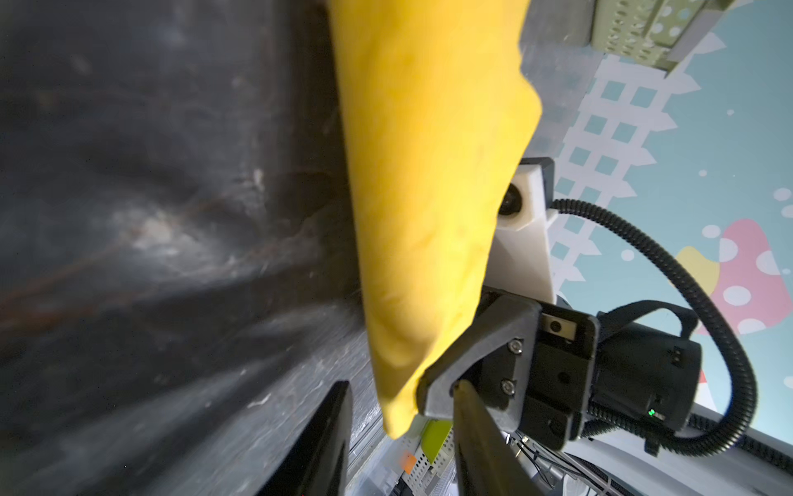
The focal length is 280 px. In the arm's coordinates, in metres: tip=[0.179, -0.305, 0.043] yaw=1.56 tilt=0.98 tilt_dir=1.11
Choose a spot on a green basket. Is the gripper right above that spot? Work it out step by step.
Green basket: pixel (654, 32)
Spot straight below the gripper: (328, 338)
Error right in the image ~ 0.333 m
Error up in the image ~ 0.043 m
Image right, in the arm's axes = (cos(yaw), sin(yaw)) = (cos(1.56), sin(1.56)) = (0.011, 1.000)
Image up, in the arm's axes = (-sin(yaw), cos(yaw)) = (-1.000, 0.011)
Move = error right * image right + error up * image up = 0.333 * (0.011, 1.000) + 0.043 * (-1.000, 0.011) = (-0.039, 0.333) m
Goal = tip + move = (0.179, -0.305) + (-0.039, 0.333) = (0.140, 0.028) m
Length of the move = sqrt((-0.039)**2 + 0.333**2) = 0.335 m
Lined up (within 0.02 m)? 0.335 >= 0.02, so no
